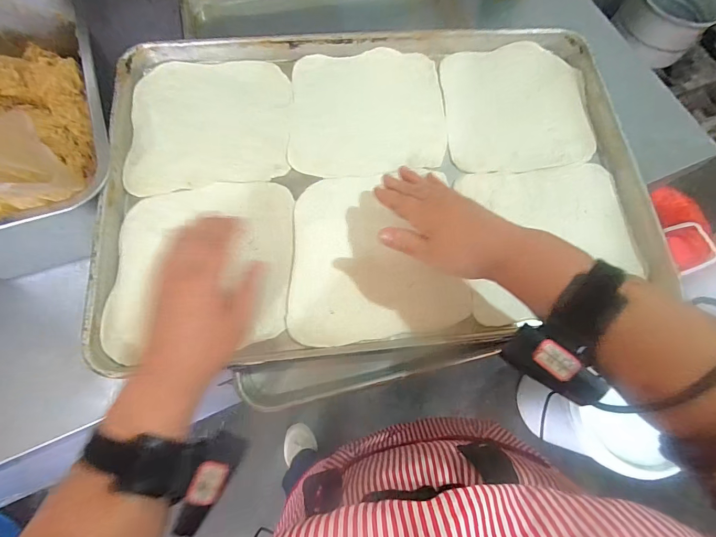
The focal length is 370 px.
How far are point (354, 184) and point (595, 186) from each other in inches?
11.35

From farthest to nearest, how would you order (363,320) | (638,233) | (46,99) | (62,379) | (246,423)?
1. (246,423)
2. (62,379)
3. (46,99)
4. (638,233)
5. (363,320)

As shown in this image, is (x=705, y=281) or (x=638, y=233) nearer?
(x=638, y=233)

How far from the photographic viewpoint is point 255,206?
410 millimetres

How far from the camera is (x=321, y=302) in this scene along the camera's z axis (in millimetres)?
386

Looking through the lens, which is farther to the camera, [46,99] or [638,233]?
[46,99]

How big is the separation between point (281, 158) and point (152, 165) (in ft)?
0.492

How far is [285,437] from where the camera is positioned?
1.136 meters

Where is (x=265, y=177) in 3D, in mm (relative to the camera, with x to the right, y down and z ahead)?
(-108, -107, 428)

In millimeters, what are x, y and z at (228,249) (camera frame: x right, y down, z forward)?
(-109, -16, 310)

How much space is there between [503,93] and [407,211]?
10.59 inches

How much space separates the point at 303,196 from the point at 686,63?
1.510 metres

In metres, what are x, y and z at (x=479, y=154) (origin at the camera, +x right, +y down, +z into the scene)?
(0.150, -0.141, 0.454)

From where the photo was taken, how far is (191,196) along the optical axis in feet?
1.345

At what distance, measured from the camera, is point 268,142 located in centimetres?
44.4

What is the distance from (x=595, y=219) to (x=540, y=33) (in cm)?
27.0

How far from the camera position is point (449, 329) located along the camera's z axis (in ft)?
1.281

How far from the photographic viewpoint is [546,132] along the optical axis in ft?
1.528

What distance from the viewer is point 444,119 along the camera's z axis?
46.7 cm

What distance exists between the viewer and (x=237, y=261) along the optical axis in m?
0.309

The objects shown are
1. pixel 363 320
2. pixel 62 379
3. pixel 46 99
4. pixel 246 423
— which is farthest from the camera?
pixel 246 423

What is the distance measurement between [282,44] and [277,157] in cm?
16.0
